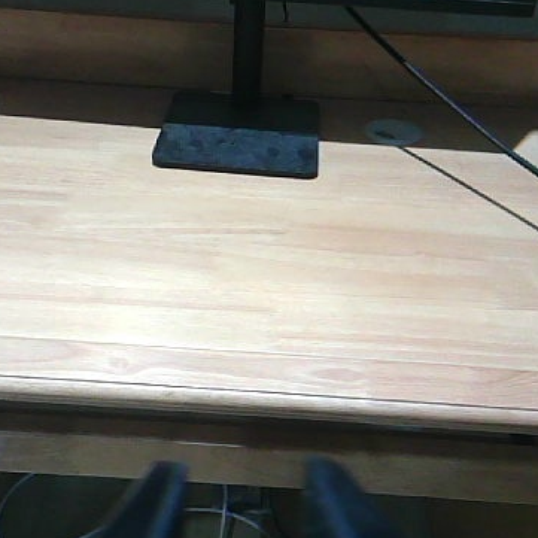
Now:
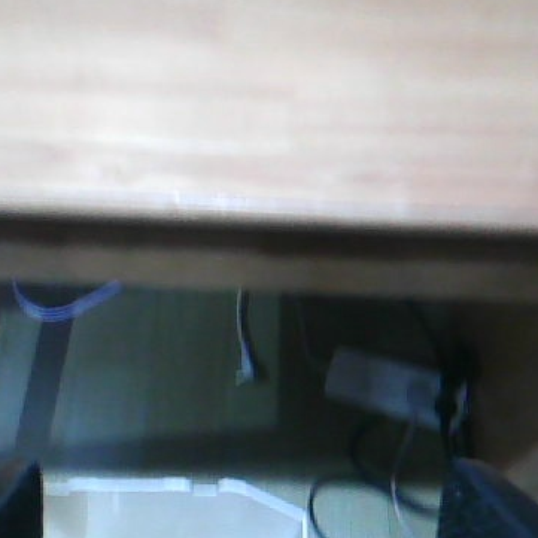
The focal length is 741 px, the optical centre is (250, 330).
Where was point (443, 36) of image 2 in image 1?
[392, 276]
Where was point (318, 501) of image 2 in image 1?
out of view
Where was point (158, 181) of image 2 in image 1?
[158, 371]
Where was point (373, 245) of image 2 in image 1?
[344, 437]
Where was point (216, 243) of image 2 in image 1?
[205, 433]
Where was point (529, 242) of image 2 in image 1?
[481, 438]
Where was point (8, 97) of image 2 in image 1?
[36, 308]
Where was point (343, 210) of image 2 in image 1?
[316, 397]
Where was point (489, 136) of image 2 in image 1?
[435, 346]
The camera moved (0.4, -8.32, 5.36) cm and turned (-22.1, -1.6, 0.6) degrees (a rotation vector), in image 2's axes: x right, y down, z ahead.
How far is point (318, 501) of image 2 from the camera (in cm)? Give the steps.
In image 1: out of view, so can't triangulate
Estimated depth ≈ 113.5 cm
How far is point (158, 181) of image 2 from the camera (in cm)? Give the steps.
In image 1: (158, 371)
Lens distortion: small
Corrected for the turn = (158, 371) rotated by (22.1, 1.6, -0.6) degrees = (174, 77)
Parallax in y = 77 - 181 = -104 px
Pixels from centre = 77 - 330 = -253 px
Depth = (focal length × move down - pixels from centre × move ahead) / parallax = (741 × (-8.32) - (-253) × 5.36) / (-104) = (-6165.12 - (-1356.08)) / (-104) = -4809.04 / (-104) = 46.2 cm
